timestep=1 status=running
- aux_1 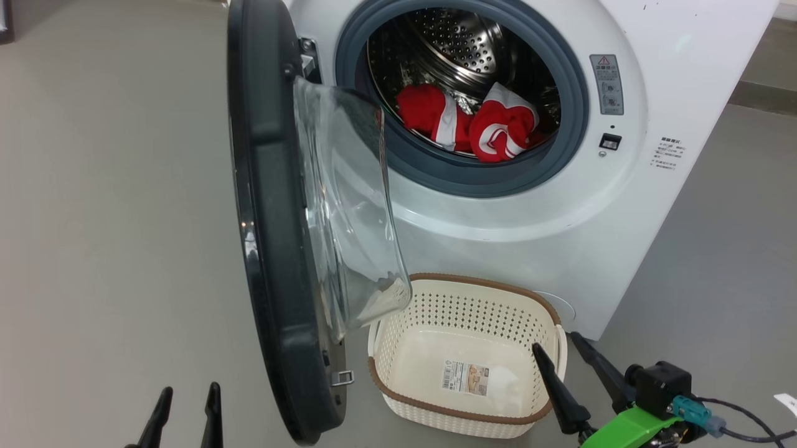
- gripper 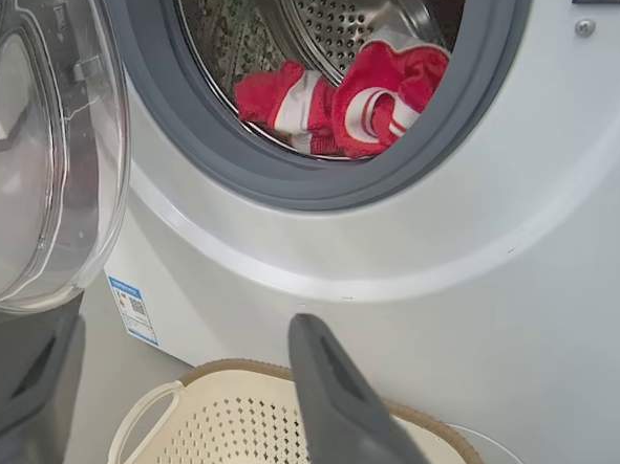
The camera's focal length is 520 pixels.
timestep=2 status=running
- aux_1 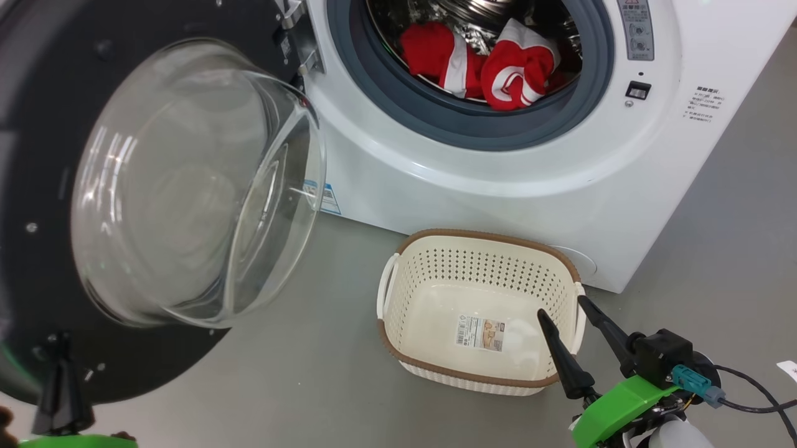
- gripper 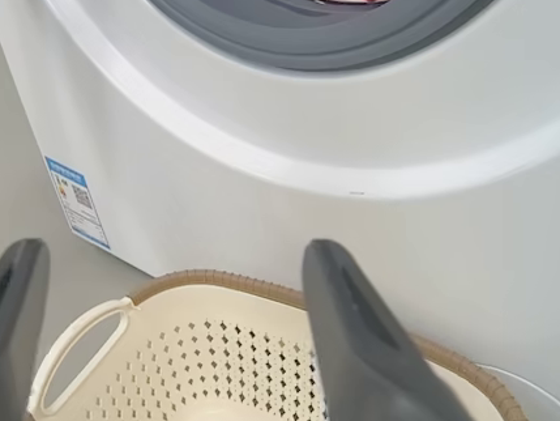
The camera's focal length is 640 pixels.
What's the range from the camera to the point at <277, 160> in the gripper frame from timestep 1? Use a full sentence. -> The point at <277, 160> in the gripper frame from timestep 1 lies at roughly 46.6 cm from the camera.
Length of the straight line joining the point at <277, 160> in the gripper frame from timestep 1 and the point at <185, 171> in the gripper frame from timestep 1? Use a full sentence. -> The 3D distance between the point at <277, 160> in the gripper frame from timestep 1 and the point at <185, 171> in the gripper frame from timestep 1 comes to 9.2 cm.
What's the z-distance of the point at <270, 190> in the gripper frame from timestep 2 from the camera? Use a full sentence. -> The point at <270, 190> in the gripper frame from timestep 2 has a depth from the camera of 44.1 cm.
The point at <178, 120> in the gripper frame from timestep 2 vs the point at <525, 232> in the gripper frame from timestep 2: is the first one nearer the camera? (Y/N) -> N.
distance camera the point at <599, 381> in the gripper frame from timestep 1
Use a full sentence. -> The camera depth at the point at <599, 381> in the gripper frame from timestep 1 is 36.5 cm.
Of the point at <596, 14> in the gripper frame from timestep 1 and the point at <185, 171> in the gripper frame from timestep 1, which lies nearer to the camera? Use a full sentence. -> Of the point at <596, 14> in the gripper frame from timestep 1 and the point at <185, 171> in the gripper frame from timestep 1, the lower depth value goes to the point at <596, 14> in the gripper frame from timestep 1.
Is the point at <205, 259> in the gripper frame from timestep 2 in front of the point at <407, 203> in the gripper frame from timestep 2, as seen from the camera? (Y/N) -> N.
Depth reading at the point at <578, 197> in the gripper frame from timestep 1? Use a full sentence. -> The estimated depth of the point at <578, 197> in the gripper frame from timestep 1 from the camera is 31.5 cm.
